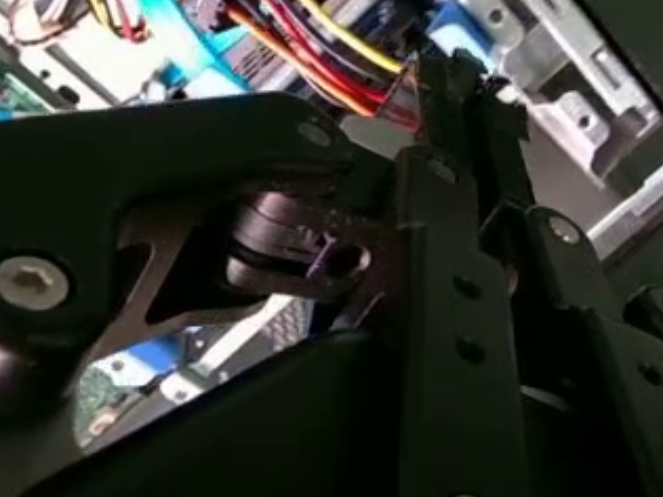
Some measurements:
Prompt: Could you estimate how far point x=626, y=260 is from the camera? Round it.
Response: It's roughly 20 centimeters from the lens.

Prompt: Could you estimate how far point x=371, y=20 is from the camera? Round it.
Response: It's roughly 19 centimeters from the lens.

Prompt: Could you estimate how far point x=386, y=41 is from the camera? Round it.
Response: It's roughly 19 centimeters from the lens.

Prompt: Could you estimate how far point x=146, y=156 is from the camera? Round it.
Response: It's roughly 9 centimeters from the lens.

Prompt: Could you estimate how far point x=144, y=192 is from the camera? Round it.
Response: It's roughly 9 centimeters from the lens.

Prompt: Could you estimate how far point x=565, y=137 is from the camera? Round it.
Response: It's roughly 21 centimeters from the lens.

